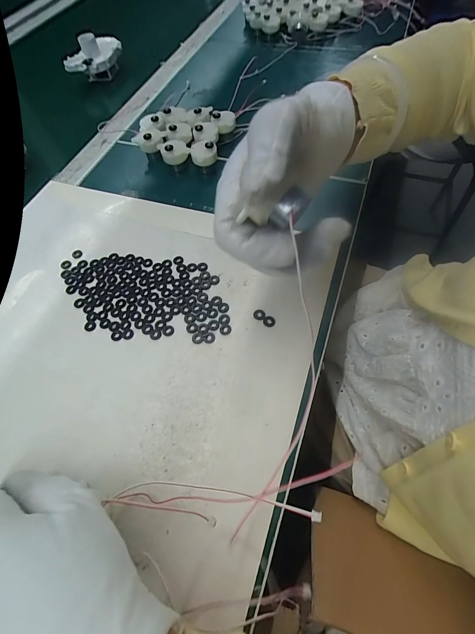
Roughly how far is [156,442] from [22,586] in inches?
4.22

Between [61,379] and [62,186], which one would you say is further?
[62,186]

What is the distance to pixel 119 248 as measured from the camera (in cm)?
30.9

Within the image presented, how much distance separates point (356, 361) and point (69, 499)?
12.22 inches

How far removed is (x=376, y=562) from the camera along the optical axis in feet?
0.828

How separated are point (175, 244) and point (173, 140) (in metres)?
0.147

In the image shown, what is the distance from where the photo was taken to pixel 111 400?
0.778 feet

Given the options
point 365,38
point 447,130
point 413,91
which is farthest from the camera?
point 365,38

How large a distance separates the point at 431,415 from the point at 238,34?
0.686 metres

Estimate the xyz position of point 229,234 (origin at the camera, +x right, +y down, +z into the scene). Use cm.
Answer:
(-0.4, -4.6, 15.8)

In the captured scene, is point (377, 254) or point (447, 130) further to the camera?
point (377, 254)

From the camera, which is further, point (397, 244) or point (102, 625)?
point (397, 244)

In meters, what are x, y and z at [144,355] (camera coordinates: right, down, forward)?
(-0.083, 0.035, 0.252)

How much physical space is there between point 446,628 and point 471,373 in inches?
7.75

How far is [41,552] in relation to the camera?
0.413 ft

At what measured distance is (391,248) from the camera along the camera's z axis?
3.536 ft

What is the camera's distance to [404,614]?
219 millimetres

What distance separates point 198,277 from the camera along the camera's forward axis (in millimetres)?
284

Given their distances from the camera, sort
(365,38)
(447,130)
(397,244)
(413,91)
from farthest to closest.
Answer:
1. (397,244)
2. (365,38)
3. (447,130)
4. (413,91)

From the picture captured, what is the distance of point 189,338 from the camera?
10.06 inches

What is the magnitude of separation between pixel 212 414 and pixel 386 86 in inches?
10.97

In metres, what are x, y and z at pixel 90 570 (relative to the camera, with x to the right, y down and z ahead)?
(-0.066, 0.114, 0.127)

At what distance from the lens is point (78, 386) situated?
0.244 meters
